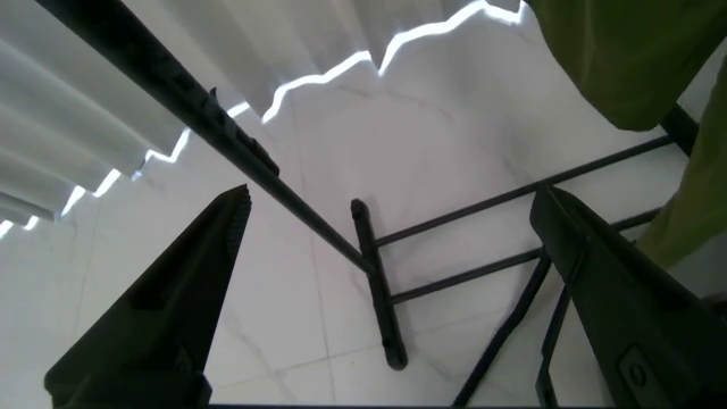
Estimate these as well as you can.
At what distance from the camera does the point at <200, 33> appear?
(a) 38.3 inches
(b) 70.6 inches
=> (a) 38.3 inches
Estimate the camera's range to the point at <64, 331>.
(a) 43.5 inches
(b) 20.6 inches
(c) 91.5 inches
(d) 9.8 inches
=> (a) 43.5 inches
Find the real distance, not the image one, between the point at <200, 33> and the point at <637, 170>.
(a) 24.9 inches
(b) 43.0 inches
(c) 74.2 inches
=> (b) 43.0 inches
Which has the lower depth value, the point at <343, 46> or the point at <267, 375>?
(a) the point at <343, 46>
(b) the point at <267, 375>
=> (b) the point at <267, 375>
